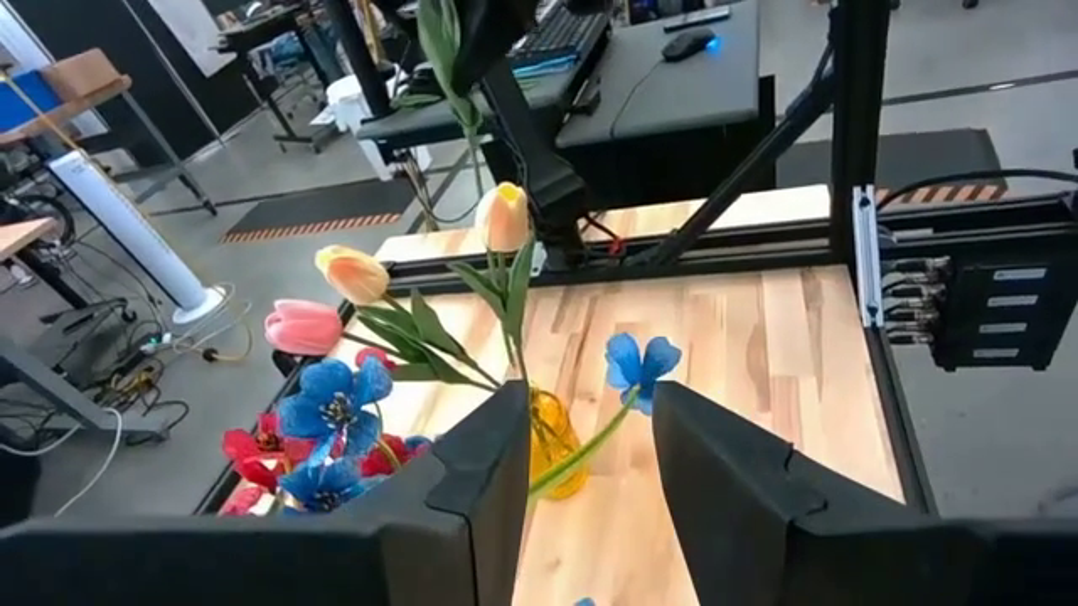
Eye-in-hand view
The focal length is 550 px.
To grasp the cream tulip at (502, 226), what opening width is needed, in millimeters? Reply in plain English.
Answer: Close to 32 mm.
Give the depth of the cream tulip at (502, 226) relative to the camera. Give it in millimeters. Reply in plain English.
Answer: The camera is 327 mm from the cream tulip at (502, 226).
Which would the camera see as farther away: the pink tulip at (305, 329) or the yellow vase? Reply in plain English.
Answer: My answer is the yellow vase.
